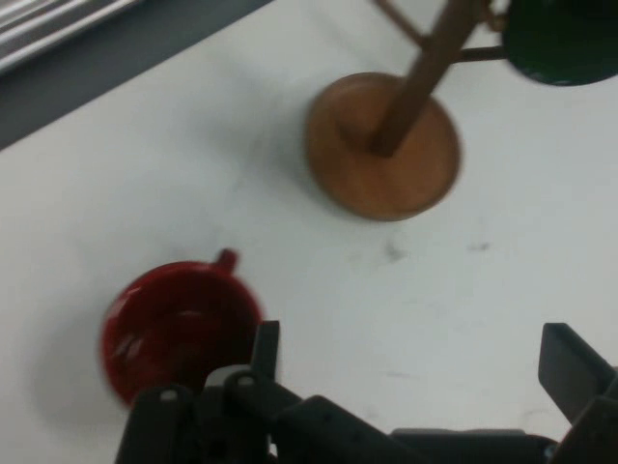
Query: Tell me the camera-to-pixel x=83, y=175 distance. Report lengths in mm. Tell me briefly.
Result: Depth: 468mm.
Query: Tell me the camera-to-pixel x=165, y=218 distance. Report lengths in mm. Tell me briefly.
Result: Depth: 468mm.
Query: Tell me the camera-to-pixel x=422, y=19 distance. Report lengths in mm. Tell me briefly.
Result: Depth: 609mm.
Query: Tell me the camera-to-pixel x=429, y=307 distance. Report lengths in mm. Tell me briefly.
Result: Depth: 484mm.
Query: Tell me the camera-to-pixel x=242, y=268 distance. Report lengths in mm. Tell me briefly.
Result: Depth: 465mm.
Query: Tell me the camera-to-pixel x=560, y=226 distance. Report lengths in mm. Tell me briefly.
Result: Depth: 542mm.
